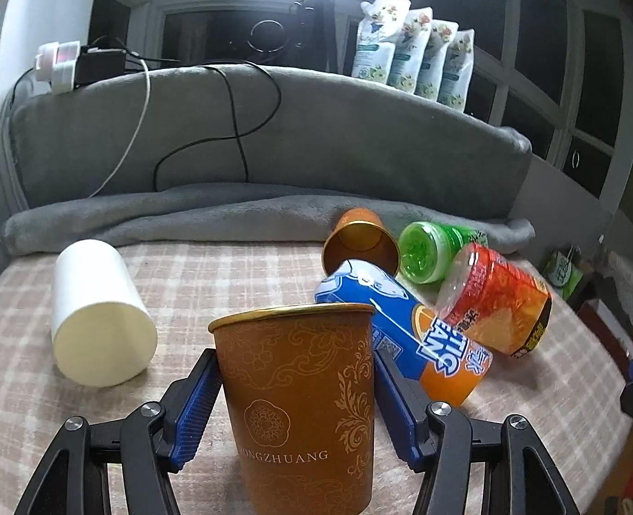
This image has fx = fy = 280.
Q: Camera distance of the white cup near <96, 310>?
A: 16.5 in
B: 8.7 in
C: 4.5 in
D: 2.4 in
A: C
Q: Give me the range from the camera to the orange paper cup near <302, 411>.
A: 3.0 in
B: 6.0 in
C: 1.5 in
A: A
Q: Work out how much farther pixel <452, 339> lies from the camera than pixel <272, 444> does.
A: 2.9 in
B: 1.7 in
A: A
Q: What is the true 3D distance from the orange paper cup near <302, 411> to the white cup near <96, 310>?
A: 4.8 in
B: 3.2 in
A: A
Q: Could you tell me how far apart pixel <434, 172> and pixel <529, 332> really are?
A: 30.4 in
B: 10.4 in
C: 6.1 in
D: 17.8 in
A: B
Q: In this picture, how far from the camera is pixel <344, 376>?
A: 3.3 in
B: 6.2 in
A: A
Q: How far does pixel <228, 77> lie from the point of view of this shot?
A: 4.6 in
B: 21.1 in
C: 45.4 in
D: 9.8 in
A: D
